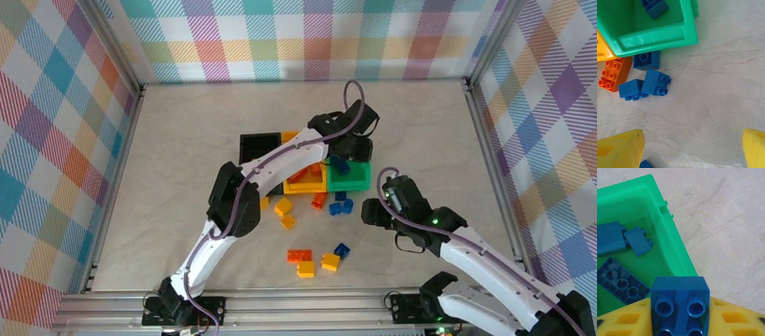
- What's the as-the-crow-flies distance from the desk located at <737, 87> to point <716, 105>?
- 37 mm
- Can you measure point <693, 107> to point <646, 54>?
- 101 mm
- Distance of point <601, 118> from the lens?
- 241 mm
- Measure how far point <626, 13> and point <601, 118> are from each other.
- 176 mm
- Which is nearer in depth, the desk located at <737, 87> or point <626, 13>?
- the desk located at <737, 87>
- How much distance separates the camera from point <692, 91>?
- 193 mm
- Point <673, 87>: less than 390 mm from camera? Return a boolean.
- true
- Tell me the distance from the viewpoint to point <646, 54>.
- 202 mm
